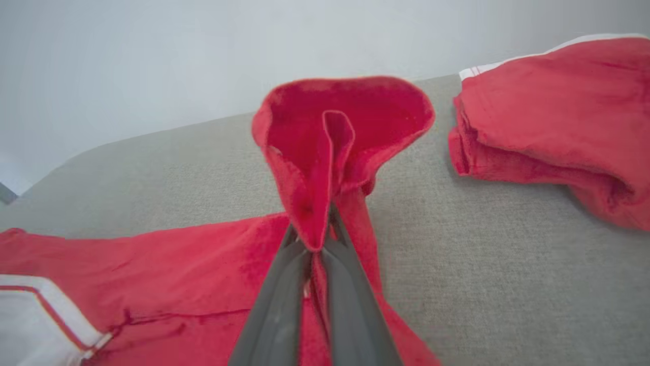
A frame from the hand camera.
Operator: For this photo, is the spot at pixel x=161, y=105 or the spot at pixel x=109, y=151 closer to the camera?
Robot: The spot at pixel x=109, y=151
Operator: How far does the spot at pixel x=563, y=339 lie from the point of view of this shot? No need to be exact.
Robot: 12 cm
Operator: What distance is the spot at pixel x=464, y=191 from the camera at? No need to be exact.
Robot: 19 cm
